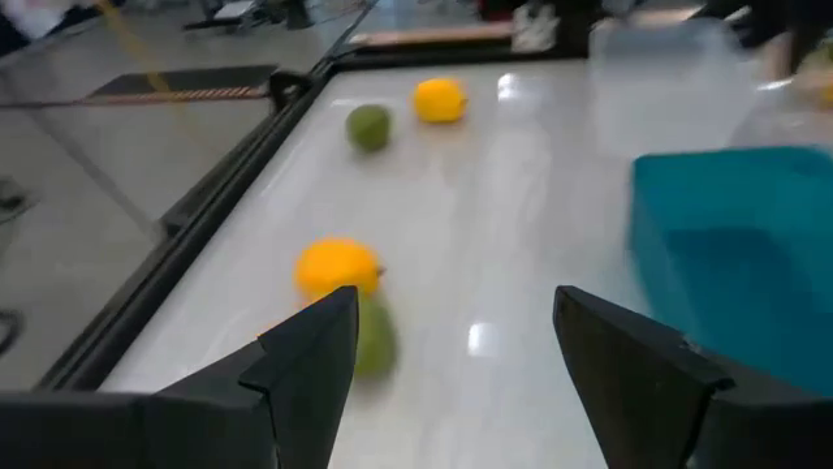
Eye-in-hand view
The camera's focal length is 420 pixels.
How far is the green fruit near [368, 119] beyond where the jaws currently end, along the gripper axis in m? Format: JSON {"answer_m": 0.387}
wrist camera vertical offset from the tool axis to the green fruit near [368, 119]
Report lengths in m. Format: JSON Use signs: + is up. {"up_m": 0.021}
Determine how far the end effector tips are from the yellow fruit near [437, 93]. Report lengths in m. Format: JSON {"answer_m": 0.427}
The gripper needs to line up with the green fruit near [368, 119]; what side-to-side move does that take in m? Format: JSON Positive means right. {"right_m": -0.068}
